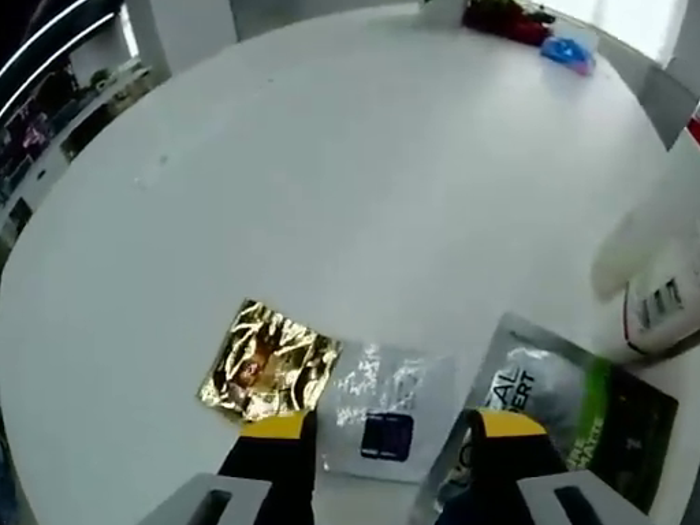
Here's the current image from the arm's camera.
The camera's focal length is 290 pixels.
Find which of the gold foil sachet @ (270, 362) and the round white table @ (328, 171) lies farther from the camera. The round white table is more distant.
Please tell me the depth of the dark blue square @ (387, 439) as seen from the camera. Depth: 11.2cm.
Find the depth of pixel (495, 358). Pixel (495, 358) sits about 12.5cm away.
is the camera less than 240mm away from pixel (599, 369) yes
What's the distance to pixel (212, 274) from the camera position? Pixel (212, 274) sits about 17.6cm away.
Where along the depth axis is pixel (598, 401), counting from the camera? About 9.8cm from the camera.
